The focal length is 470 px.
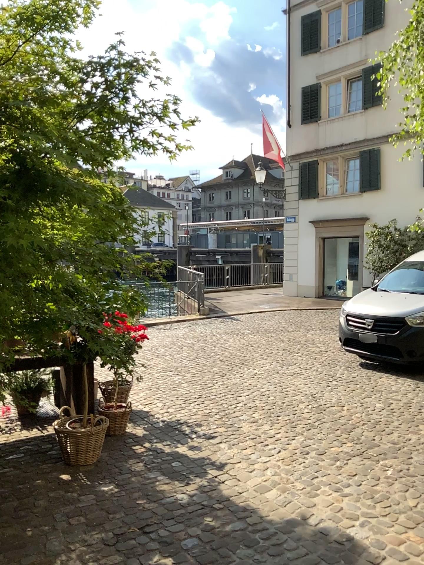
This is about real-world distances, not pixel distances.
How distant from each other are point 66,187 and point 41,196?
0.42ft

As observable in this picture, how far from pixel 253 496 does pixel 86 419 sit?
1598mm

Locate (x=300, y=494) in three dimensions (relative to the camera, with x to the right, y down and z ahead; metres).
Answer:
(0.57, 1.40, 3.07)

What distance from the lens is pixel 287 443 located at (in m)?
3.96

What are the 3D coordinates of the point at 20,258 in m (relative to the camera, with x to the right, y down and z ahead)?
(-0.91, -0.11, 2.20)

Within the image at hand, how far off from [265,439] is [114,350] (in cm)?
193

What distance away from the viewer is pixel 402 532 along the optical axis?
262 centimetres

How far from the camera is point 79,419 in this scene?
3.98m

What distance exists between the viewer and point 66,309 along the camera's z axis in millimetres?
2572

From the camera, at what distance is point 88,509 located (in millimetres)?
2910

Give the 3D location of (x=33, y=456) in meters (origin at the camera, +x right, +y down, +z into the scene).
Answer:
(-1.44, 1.41, 3.76)

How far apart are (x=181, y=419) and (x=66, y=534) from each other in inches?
85.7

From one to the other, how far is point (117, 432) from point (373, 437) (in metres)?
2.27

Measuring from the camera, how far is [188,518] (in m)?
2.79

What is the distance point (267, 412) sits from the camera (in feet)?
15.9

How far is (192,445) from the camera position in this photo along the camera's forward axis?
4.03m

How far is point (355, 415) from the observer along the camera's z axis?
4582 mm
